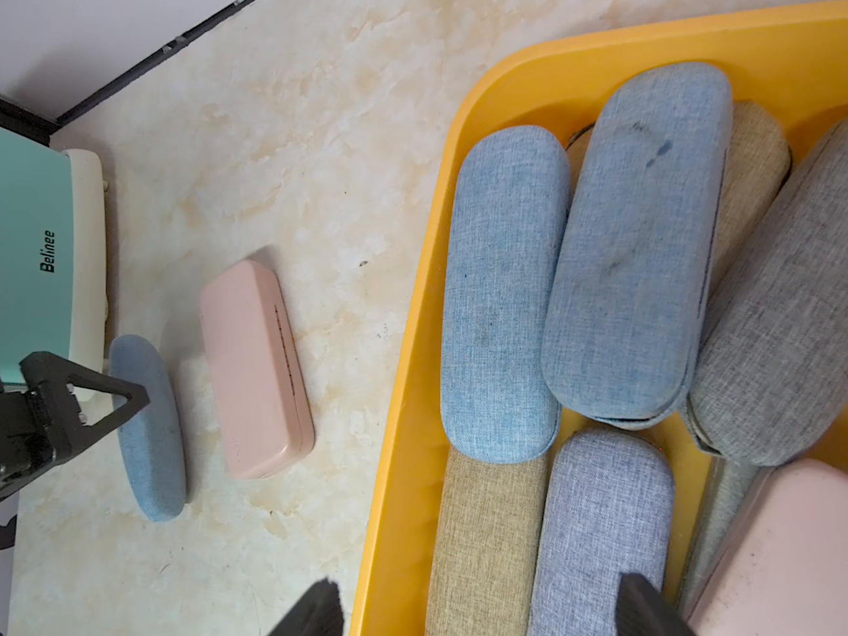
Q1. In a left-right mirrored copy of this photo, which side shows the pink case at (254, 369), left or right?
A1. right

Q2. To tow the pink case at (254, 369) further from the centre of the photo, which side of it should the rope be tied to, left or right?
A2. left

